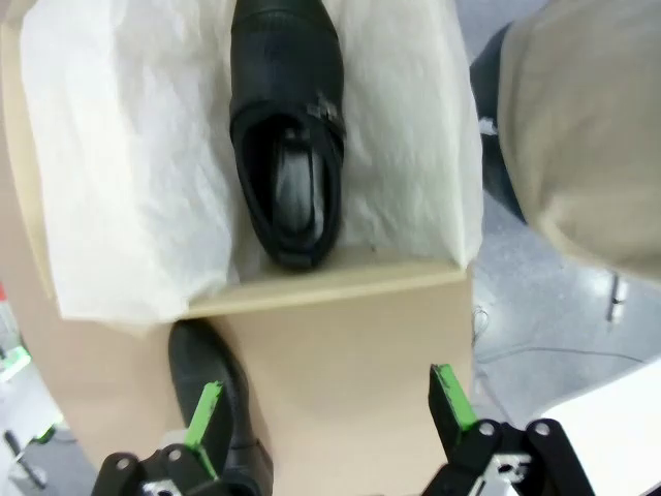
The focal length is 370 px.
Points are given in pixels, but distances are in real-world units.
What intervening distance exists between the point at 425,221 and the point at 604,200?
0.195 metres

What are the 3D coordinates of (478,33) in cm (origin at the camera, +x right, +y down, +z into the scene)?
(54.4, -81.9, 113.6)

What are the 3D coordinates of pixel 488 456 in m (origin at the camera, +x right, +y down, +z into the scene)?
(0.040, 0.050, 0.080)

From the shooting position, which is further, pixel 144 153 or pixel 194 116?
pixel 194 116

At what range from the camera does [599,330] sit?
1.415m

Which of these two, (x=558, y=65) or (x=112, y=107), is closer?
(x=112, y=107)

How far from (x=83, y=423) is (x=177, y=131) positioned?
478mm

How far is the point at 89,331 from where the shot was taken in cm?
39.1

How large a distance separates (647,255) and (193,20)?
1.460 ft

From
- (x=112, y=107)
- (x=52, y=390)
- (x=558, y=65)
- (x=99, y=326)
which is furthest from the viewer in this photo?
(x=52, y=390)

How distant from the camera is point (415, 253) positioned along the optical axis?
11.19 inches

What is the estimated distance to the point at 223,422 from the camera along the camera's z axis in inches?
4.70

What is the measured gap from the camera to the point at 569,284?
1347 millimetres

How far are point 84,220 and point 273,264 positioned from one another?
0.170m

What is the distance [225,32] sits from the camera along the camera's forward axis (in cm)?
29.5

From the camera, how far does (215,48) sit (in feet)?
0.946

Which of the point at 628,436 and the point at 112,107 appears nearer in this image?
the point at 112,107

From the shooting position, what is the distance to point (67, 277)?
0.298m

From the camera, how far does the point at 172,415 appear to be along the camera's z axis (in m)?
0.428

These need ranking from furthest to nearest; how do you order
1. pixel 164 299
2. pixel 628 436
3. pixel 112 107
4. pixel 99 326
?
pixel 628 436, pixel 99 326, pixel 164 299, pixel 112 107

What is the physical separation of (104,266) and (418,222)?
248 mm

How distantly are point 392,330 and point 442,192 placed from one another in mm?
196

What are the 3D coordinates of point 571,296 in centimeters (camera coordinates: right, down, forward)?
(102.3, 16.8, 136.2)
